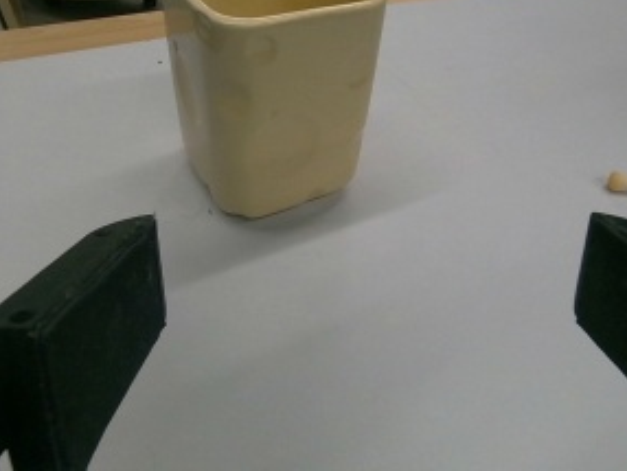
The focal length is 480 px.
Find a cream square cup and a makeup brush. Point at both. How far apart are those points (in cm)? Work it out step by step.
Cream square cup: at (277, 104), depth ≈ 19.7 cm
Makeup brush: at (621, 182), depth ≈ 28.7 cm
Offset across the image ≈ 20.4 cm
Depth offset = 28.7 - 19.7 = 9.0 cm
Straight-line distance = sqrt(offset across the image^2 + depth offset^2) = sqrt(20.4^2 + 9.0^2) = 22.3 cm
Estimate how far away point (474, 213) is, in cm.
26.6
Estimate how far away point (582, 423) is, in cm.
18.6
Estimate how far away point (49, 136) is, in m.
0.282
